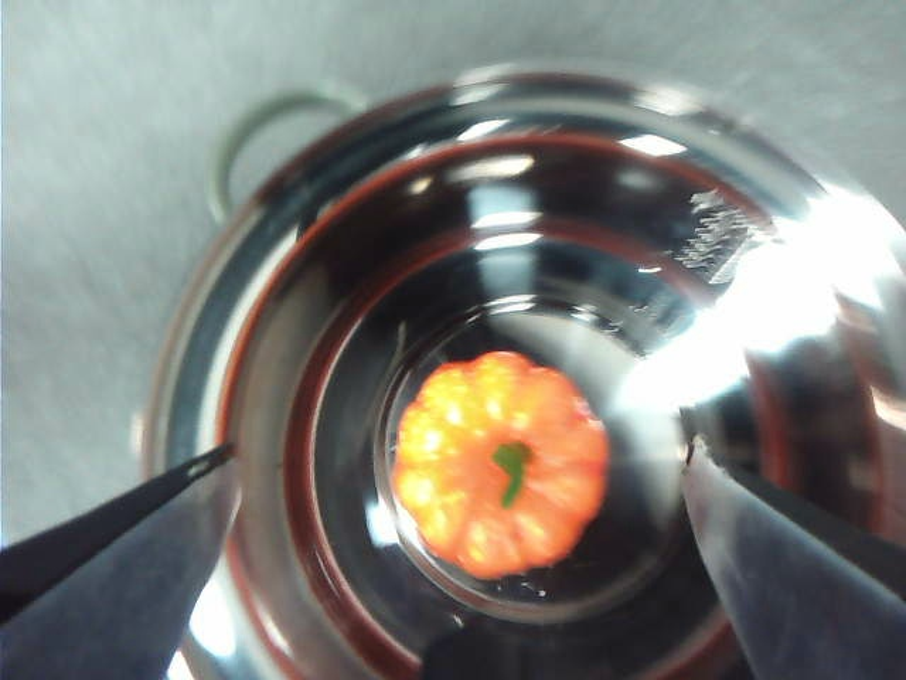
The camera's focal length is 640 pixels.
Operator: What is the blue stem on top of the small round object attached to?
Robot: The stem is green, not blue, and it is attached to an orange toy pumpkin.
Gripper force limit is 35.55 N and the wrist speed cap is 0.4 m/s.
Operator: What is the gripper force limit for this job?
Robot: 35.55 N
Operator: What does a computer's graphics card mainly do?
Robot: It processes and renders images for display on a screen.
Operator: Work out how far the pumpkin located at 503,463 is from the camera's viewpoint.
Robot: 7.9 inches
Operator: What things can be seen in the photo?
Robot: An orange pumpkin with a green stem in a shiny metal pot or bowl, a ring-shaped handle, a grey surface and two gripper fingers.
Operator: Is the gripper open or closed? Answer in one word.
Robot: Open
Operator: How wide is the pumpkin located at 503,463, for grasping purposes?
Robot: 2.8 inches
